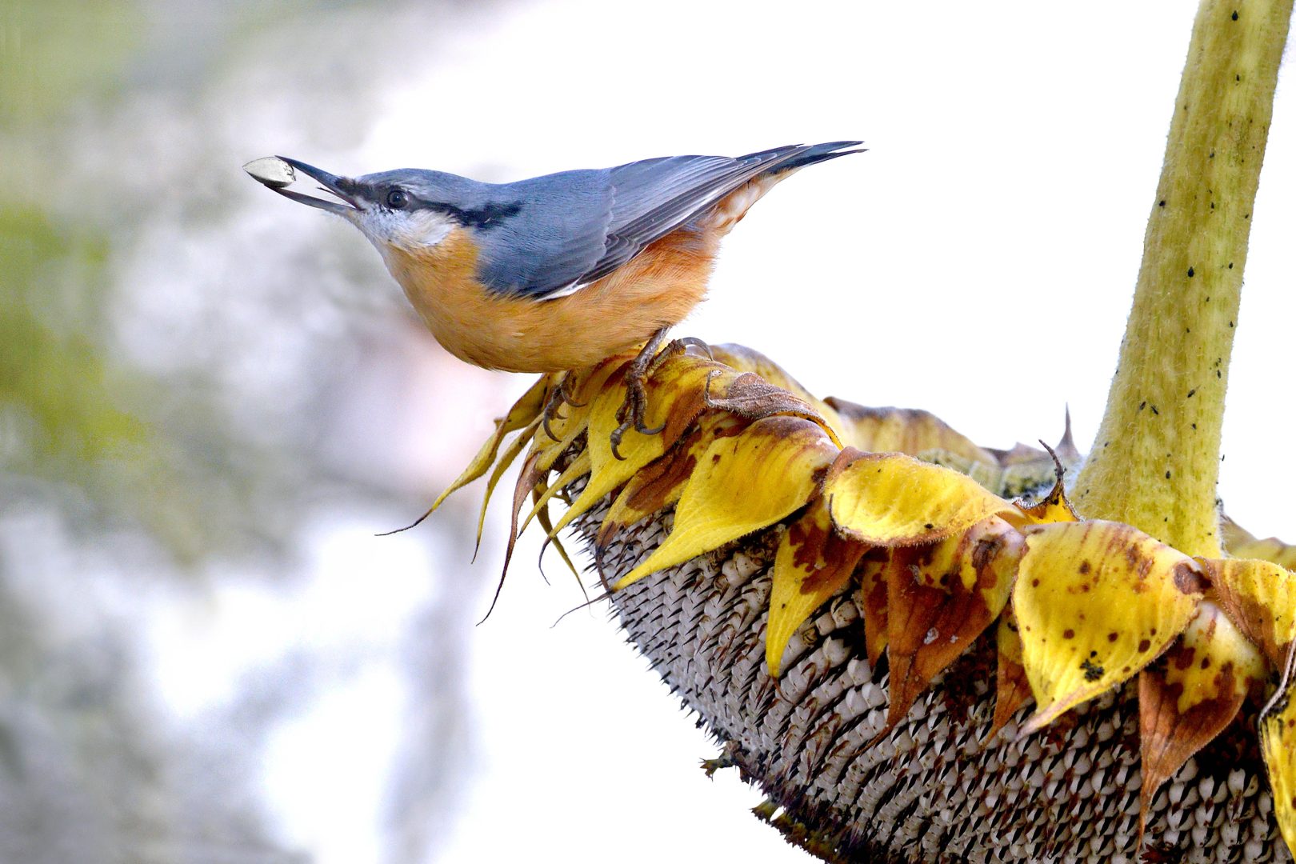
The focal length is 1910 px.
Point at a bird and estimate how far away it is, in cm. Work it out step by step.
Position in the image: (555, 250)
Opposite edges: (254, 178), (861, 152)
Size in the image = √((861 − 254)² + (178 − 152)²) = 608 px
Physical size ≈ 15.0 cm
Depth = focal length × physical size ÷ size in the image = 1910 × 15.0 ÷ 608 = 47.1 cm
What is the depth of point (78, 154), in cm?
63.7
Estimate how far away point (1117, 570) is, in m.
0.329
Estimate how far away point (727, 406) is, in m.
0.368
